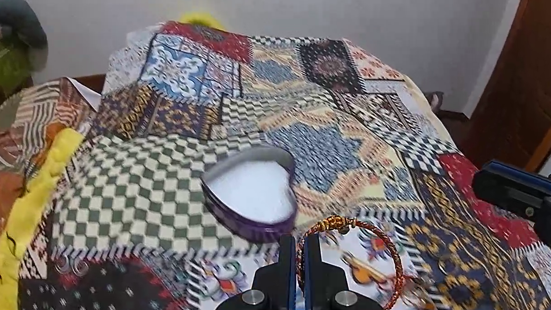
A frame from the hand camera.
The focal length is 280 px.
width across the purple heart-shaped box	87 mm
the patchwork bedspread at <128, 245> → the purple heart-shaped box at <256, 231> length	127 mm
